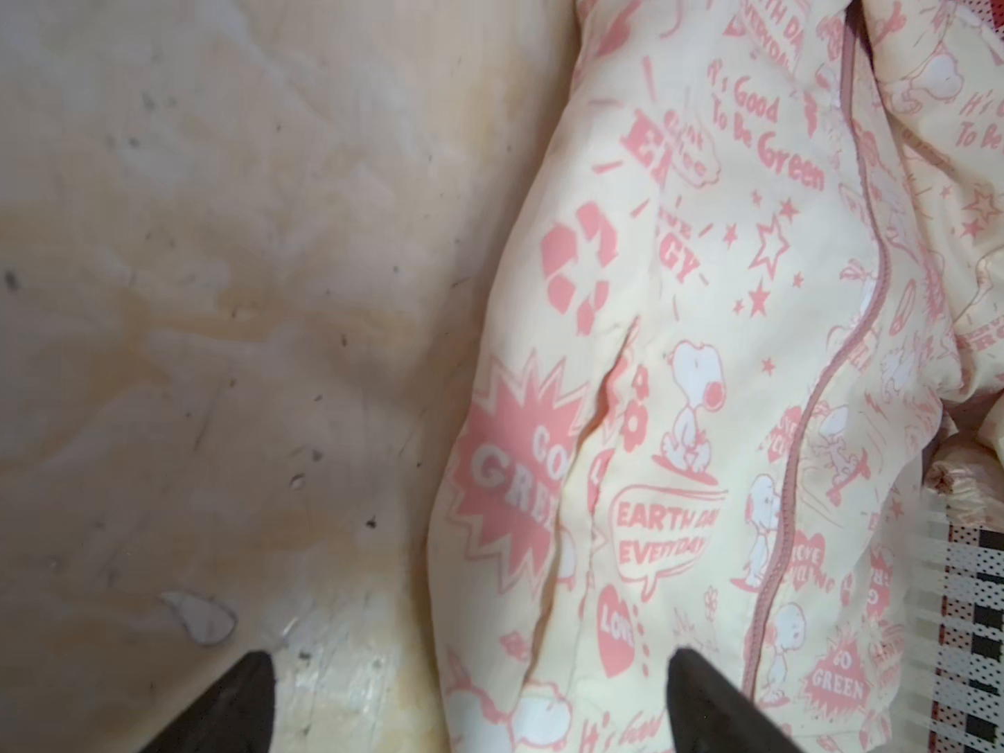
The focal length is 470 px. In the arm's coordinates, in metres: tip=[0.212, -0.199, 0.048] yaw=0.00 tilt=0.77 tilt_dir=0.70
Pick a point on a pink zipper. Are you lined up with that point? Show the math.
Pink zipper: at (851, 30)
Where the gripper would land if lowered vertically: (388, 614)
Error right in the picture ≈ 0.313 m
Error up in the picture ≈ 0.275 m
Picture right, in the arm's axes = (cos(yaw), sin(yaw)) = (cos(0.00), sin(0.00)) = (1.000, 0.000)
Picture up, in the arm's axes = (-sin(yaw), cos(yaw)) = (0.000, 1.000)
Move = error right × picture right + error up × picture up = 0.313 × (1.000, 0.000) + 0.275 × (0.000, 1.000) = (0.313, 0.275) m
New position = tip + move = (0.212, -0.199) + (0.313, 0.275) = (0.525, 0.076) m
Length of the move = √(0.313² + 0.275²) = 0.417 m
Lined up (within 0.02 m)? 0.417 ≥ 0.02, so no
